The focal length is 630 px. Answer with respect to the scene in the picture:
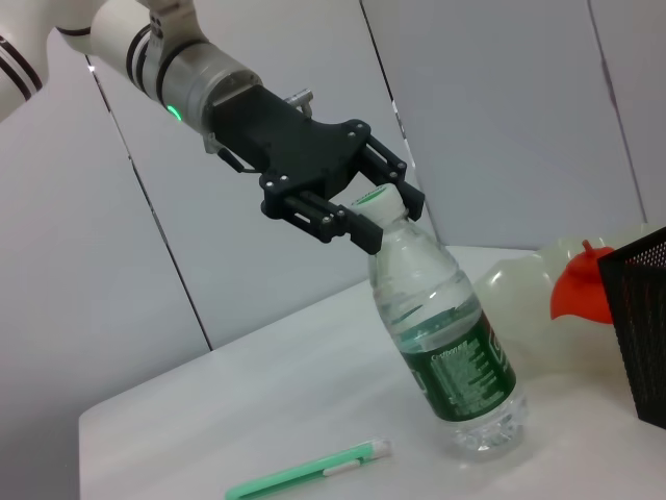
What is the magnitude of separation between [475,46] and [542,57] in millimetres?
111

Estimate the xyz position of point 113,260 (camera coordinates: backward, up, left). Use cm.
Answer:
(-86.1, -1.3, 30.7)

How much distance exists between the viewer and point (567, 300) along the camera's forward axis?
50.8cm

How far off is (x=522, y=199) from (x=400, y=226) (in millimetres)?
470

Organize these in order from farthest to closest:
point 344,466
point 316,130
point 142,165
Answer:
point 142,165, point 344,466, point 316,130

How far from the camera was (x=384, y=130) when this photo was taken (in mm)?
987

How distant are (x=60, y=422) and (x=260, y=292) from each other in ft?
1.038

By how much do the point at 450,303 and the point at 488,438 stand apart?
0.096 metres

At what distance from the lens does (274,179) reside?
14.80 inches

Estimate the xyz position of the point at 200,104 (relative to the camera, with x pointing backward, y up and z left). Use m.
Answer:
(-0.415, 0.096, 0.091)

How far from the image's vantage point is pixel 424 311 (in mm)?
388

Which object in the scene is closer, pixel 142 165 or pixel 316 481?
pixel 316 481

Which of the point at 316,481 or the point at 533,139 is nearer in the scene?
the point at 316,481

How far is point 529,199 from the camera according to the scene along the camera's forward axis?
0.805m

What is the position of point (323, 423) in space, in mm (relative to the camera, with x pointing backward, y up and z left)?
(-555, -151, 15)

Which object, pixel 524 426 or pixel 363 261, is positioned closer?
pixel 524 426

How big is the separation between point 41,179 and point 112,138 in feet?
0.345

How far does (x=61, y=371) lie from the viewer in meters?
0.845

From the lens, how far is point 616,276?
371 mm

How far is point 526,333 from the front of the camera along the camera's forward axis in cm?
56.2

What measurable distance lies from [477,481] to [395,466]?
6.8 centimetres

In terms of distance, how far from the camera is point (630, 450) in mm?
380

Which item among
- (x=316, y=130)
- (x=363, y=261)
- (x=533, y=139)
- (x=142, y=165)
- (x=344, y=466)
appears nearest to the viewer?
(x=316, y=130)
